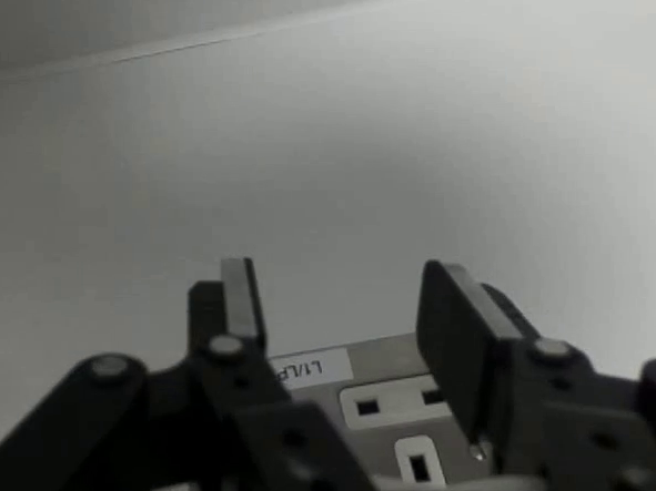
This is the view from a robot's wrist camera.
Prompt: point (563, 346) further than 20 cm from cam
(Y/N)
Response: N

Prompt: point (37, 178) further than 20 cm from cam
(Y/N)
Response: Y

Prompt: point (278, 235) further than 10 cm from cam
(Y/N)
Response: Y

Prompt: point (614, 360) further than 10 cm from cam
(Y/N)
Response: Y

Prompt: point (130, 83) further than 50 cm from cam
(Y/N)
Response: N

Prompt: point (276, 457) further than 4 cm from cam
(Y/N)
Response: Y

